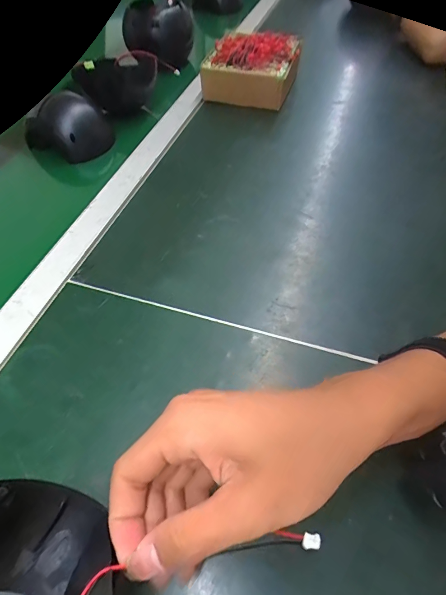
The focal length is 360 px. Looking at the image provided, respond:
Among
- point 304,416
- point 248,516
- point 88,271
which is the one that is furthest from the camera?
point 88,271

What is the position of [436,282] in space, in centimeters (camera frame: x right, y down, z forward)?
(23.5, -1.7, 39.8)

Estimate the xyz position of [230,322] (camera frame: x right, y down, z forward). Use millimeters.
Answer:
(7, 24, 350)

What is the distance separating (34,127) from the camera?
1.689 feet

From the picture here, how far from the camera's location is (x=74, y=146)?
514 mm

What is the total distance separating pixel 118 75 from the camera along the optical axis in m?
0.543

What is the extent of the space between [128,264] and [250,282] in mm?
135

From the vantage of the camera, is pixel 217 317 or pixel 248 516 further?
pixel 217 317

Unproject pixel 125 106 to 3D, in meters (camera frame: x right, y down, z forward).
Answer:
(-0.156, -0.306, 0.581)

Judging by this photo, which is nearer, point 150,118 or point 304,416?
point 304,416

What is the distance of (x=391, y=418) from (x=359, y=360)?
0.425 feet

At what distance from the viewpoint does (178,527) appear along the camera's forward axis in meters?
0.167

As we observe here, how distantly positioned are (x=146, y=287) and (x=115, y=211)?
5.07 inches

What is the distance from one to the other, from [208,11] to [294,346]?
1.022m

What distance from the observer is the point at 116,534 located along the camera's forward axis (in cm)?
17.9

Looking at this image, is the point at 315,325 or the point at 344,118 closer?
the point at 315,325

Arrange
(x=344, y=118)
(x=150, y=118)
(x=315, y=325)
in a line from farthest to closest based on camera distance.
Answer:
1. (x=344, y=118)
2. (x=150, y=118)
3. (x=315, y=325)

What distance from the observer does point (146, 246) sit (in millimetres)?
415

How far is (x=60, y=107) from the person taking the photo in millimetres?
520

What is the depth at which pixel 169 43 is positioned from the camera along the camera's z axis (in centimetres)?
67.7

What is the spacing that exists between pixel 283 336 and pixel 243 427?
0.562 feet

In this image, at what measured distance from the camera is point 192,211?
1.479 feet

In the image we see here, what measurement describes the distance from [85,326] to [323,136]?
1.307 metres
